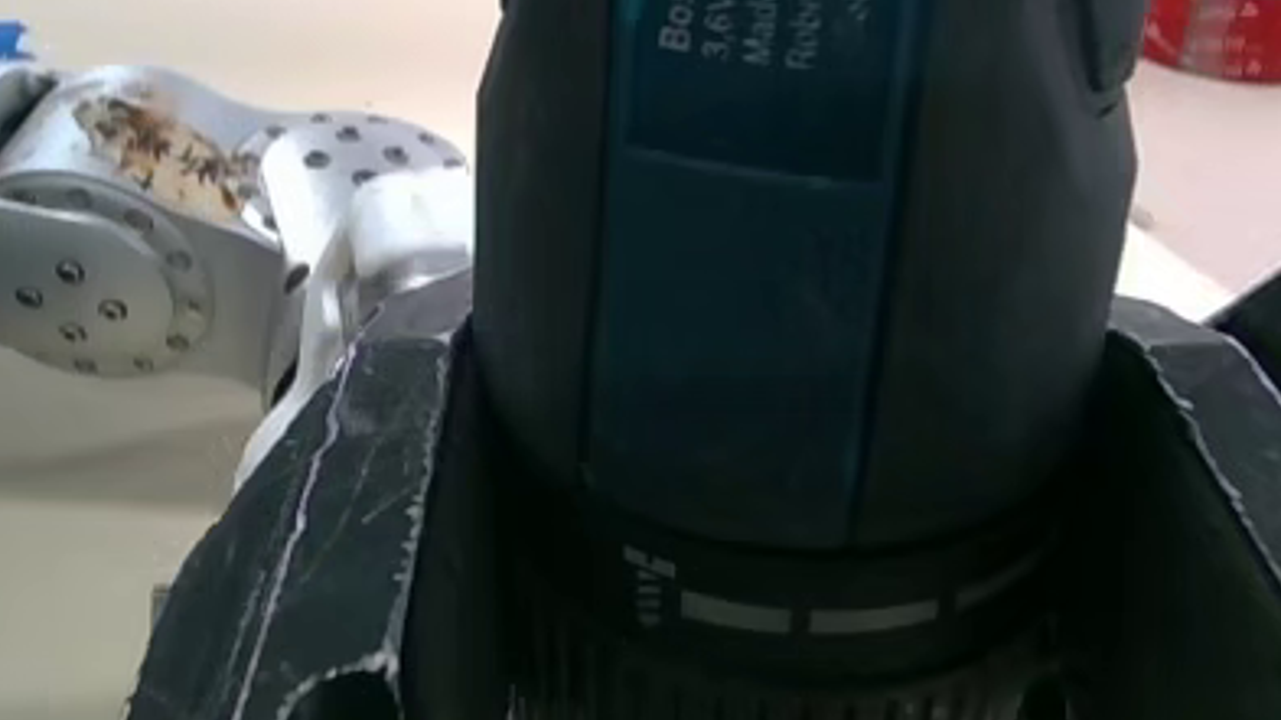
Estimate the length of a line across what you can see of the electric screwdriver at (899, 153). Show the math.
True span ≈ 3.5 cm
Edges: (482, 132), (1133, 166)
Span in pixels = √((1133 − 482)² + (166 − 132)²) = 652 px
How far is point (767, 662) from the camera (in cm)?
7.2
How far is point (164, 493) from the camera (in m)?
0.290
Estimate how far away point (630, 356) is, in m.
0.067
